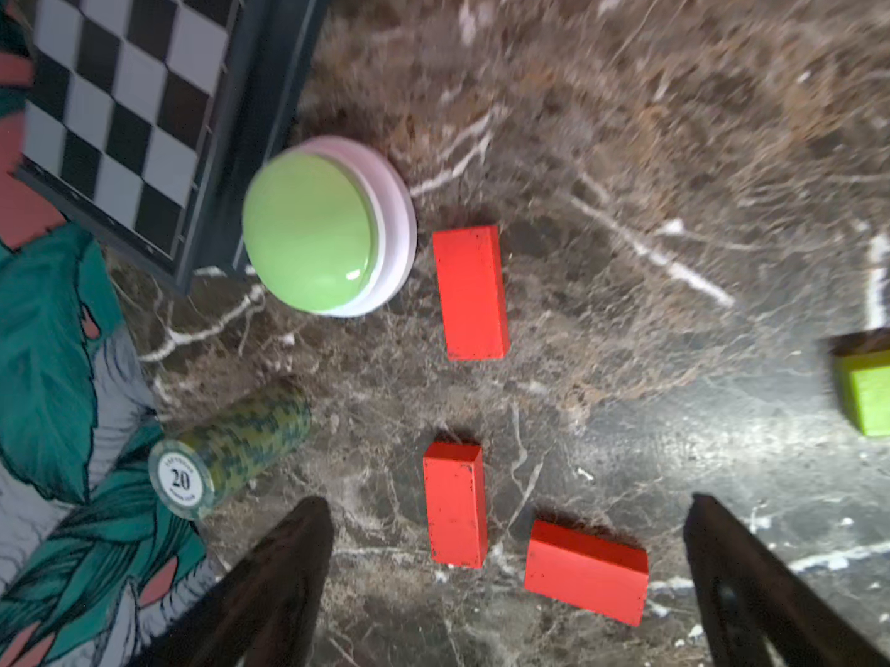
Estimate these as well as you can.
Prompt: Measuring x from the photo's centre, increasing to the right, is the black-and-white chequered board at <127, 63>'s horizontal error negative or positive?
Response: Negative

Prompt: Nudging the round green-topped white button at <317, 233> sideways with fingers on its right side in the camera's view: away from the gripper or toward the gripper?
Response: Away from the gripper

